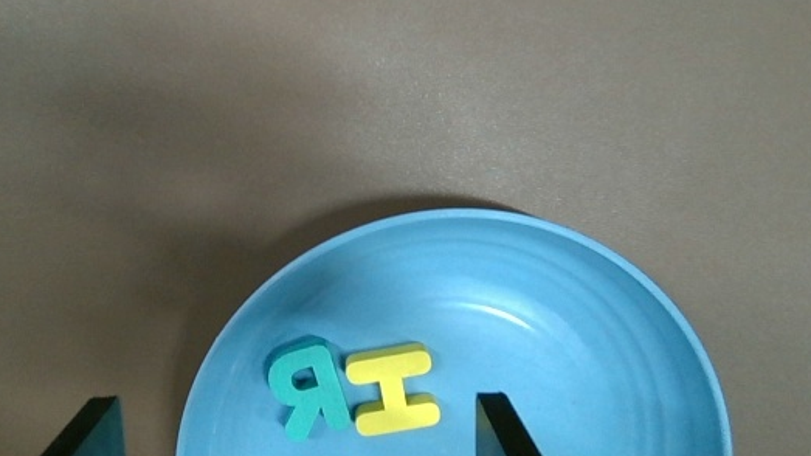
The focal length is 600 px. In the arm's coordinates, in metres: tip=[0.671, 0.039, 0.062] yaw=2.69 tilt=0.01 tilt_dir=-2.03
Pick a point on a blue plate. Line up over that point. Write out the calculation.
Blue plate: at (583, 292)
Going straight down, the gripper lands at: (309, 328)
Offset right in the image ~ 0.100 m
Offset up in the image ~ 0.013 m
Image right, in the arm's axes = (cos(yaw), sin(yaw)) = (cos(2.69), sin(2.69)) = (-0.900, 0.436)
Image up, in the arm's axes = (-sin(yaw), cos(yaw)) = (-0.436, -0.900)
Move = offset right * image right + offset up * image up = 0.100 * (-0.900, 0.436) + 0.013 * (-0.436, -0.900) = (-0.096, 0.032) m
New position = tip + move = (0.671, 0.039) + (-0.096, 0.032) = (0.575, 0.071) m
Length of the move = sqrt((-0.096)**2 + 0.032**2) = 0.101 m
Lined up already (within 0.02 m)? 0.101 >= 0.02, so no
